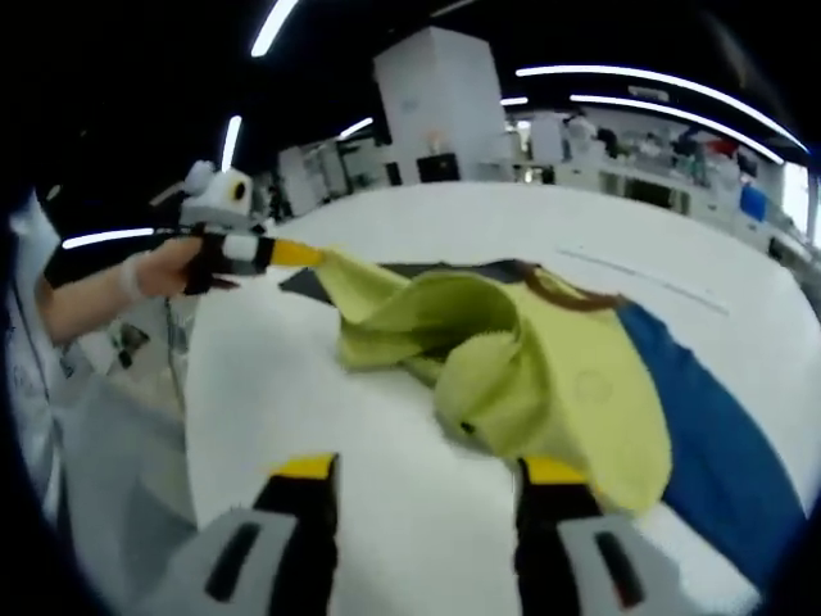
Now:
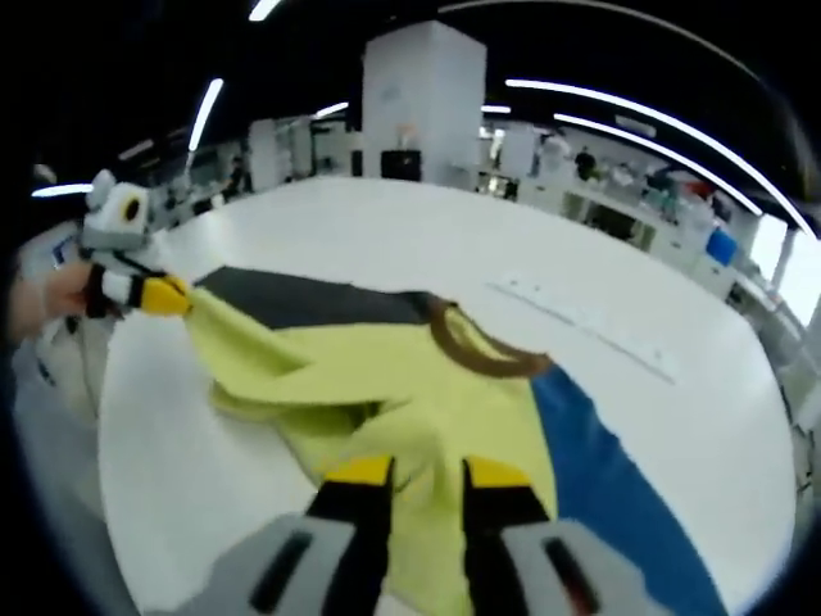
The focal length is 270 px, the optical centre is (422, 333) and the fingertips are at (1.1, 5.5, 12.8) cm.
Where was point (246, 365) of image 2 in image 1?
[383, 305]
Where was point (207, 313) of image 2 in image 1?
[339, 264]
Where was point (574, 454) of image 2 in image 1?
[659, 362]
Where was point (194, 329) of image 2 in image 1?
[326, 279]
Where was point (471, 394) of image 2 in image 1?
[569, 324]
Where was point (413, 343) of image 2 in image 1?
[515, 295]
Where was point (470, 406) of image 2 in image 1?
[569, 332]
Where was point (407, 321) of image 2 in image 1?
[504, 281]
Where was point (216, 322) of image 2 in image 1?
[350, 271]
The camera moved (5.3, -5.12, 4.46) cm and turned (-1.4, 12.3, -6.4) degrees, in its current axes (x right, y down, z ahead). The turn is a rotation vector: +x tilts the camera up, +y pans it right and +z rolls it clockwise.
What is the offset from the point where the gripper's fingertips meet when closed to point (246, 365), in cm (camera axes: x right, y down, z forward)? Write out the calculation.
Same point in image 1: (383, 305)
Lens distortion: too large to triangulate
Estimated depth: about 18.7 cm
Right of the camera: about -14.5 cm
Down from the camera: about 2.6 cm
From the fingertips = (right, down, depth) - fingertips = (-14.5, 2.6, 18.7) - (1.1, 5.5, 12.8) = (-15.6, -2.9, 5.9) cm
Would closing now pinch that exact spot? no
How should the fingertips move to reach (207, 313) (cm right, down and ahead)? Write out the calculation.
Same point in image 1: (339, 264)
Lens distortion: too large to triangulate
Estimated depth: about 18.0 cm
Right of the camera: about -18.9 cm
Down from the camera: about -1.8 cm
From the fingertips = (right, down, depth) - fingertips = (-18.9, -1.8, 18.0) - (1.1, 5.5, 12.8) = (-20.0, -7.3, 5.2) cm
Would closing now pinch that exact spot? no
